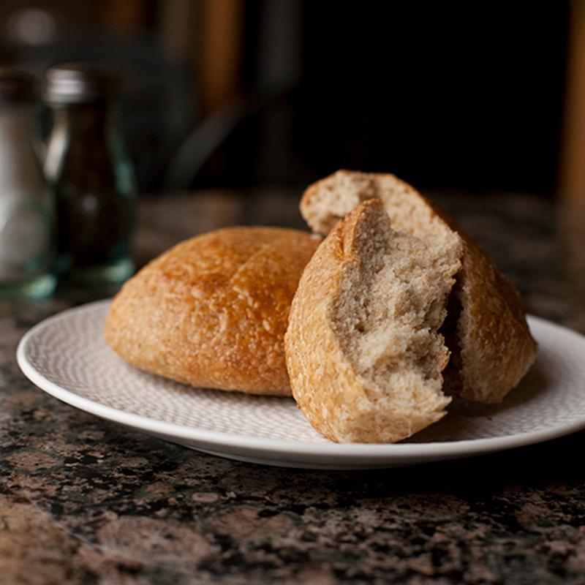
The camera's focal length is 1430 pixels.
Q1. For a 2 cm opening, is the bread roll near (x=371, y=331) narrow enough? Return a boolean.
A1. false

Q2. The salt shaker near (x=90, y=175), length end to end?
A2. 11.2 cm

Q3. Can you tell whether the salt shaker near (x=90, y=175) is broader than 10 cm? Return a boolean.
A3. false

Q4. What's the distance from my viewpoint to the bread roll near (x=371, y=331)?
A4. 49.5 cm

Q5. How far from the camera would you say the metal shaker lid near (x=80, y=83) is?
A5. 72.2 cm

